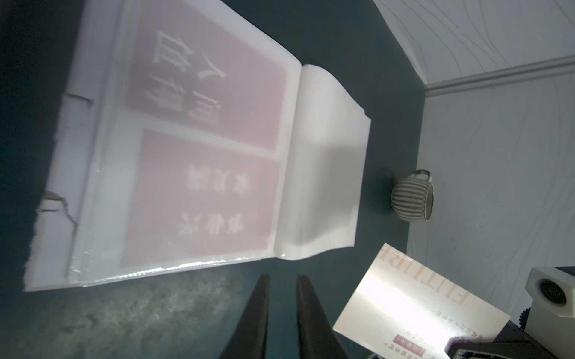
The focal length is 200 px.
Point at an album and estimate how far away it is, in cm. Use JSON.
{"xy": [202, 140], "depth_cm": 18.0}
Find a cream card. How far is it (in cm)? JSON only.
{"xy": [414, 307], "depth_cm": 20.3}
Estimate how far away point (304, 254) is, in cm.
27.6
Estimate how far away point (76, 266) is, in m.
0.13
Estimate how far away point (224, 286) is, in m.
0.21
